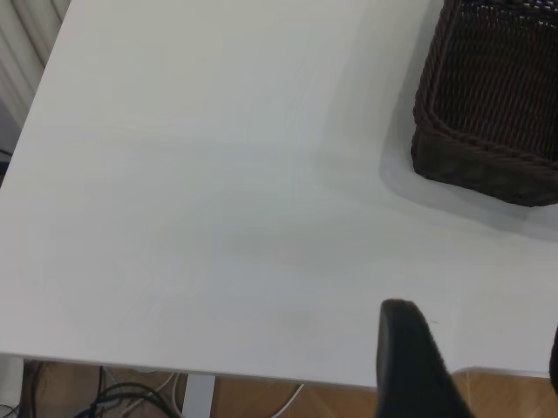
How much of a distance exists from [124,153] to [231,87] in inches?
5.34

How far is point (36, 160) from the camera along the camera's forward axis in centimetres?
53.5

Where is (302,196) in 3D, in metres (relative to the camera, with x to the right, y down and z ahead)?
(0.017, -0.019, 0.528)

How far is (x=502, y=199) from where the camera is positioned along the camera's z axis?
1.738ft

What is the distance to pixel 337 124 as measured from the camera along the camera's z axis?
1.857ft

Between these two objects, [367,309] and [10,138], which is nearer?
[367,309]

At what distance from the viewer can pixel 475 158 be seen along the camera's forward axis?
1.502 feet

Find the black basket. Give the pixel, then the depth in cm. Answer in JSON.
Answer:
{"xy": [488, 96], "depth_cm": 57.3}

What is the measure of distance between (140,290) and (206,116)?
197 millimetres

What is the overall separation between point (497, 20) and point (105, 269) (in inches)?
20.00

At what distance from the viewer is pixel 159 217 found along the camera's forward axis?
1.682 feet

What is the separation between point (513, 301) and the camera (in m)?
0.487

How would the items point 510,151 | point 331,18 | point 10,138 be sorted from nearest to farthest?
point 510,151
point 331,18
point 10,138

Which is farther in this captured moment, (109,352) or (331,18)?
(331,18)

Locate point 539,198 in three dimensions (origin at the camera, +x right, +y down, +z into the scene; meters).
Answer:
(0.230, -0.016, 0.488)

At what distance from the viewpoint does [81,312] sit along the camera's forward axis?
47.1cm

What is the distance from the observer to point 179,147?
1.794 ft

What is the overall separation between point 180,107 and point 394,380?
515 millimetres
